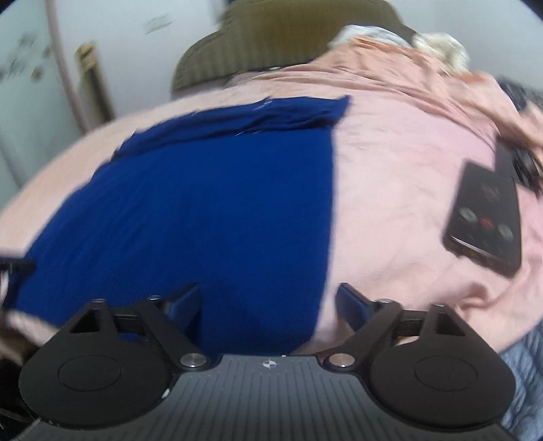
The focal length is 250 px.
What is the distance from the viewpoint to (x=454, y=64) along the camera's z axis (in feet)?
1.74

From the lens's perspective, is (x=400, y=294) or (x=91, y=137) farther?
(x=91, y=137)

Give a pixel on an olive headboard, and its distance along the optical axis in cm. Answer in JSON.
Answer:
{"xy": [288, 44], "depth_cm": 134.3}

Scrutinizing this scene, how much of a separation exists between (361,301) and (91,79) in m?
1.66

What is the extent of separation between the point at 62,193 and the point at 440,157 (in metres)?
0.62

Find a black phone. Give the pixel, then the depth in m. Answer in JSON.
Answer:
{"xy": [485, 217], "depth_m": 0.159}

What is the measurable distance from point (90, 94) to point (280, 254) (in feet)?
5.25

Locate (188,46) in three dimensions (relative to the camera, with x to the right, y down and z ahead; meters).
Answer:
(-0.515, -1.156, 1.249)

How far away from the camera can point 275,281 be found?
160 millimetres

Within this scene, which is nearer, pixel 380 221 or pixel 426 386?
pixel 426 386

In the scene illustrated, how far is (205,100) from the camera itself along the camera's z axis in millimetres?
674

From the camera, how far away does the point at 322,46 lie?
4.542 feet

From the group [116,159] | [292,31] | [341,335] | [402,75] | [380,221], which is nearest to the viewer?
[341,335]

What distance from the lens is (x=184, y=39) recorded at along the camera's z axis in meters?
1.22

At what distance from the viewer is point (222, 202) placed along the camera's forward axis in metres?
0.23

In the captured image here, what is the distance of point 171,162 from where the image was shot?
1.081 ft

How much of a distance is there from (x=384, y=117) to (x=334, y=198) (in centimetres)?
23.9

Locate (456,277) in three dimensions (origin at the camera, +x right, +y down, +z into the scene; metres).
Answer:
(0.121, 0.033, 0.128)

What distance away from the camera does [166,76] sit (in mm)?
1331
